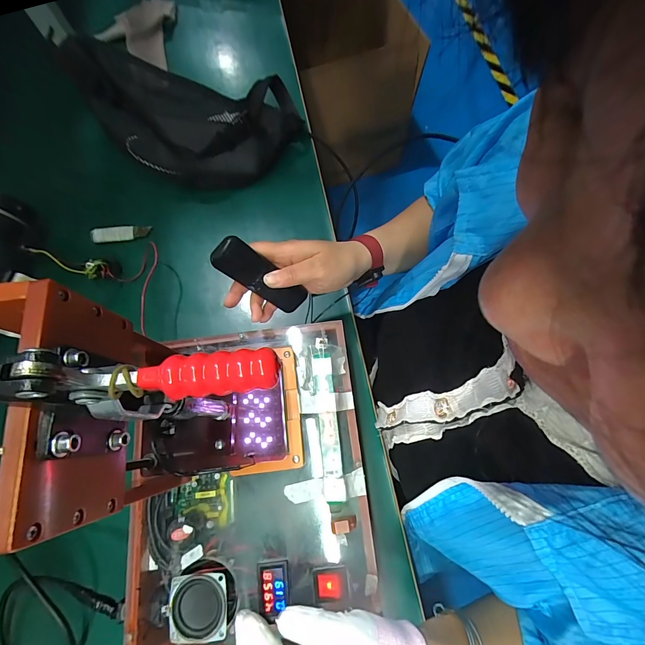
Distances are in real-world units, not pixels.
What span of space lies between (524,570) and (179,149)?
0.60 m

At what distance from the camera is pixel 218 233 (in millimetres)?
525

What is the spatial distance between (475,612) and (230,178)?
0.62 metres

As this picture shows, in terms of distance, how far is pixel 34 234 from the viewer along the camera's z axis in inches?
18.67

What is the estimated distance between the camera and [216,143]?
494mm

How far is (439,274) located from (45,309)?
0.25m

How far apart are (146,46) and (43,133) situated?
264mm

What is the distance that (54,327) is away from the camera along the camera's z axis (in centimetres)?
17.8

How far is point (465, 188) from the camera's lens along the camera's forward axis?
250 mm

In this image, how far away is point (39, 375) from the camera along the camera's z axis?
0.396 ft

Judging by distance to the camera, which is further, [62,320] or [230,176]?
[230,176]

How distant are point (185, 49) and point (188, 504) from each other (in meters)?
0.84

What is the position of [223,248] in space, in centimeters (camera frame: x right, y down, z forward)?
(-9.3, -6.9, 31.4)

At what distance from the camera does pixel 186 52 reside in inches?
27.50

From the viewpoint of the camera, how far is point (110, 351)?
218 mm

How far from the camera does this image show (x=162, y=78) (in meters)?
0.44

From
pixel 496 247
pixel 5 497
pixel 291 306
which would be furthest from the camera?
pixel 291 306

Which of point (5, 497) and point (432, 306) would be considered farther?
point (432, 306)

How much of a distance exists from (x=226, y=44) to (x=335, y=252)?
58.2cm

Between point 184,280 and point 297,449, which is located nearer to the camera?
point 297,449

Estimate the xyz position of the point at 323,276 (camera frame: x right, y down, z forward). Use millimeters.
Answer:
(1, -47, 339)

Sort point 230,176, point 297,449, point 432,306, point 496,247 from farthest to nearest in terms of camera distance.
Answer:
point 230,176 → point 297,449 → point 432,306 → point 496,247

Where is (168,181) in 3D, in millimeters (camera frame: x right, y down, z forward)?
(-236, -216, 513)
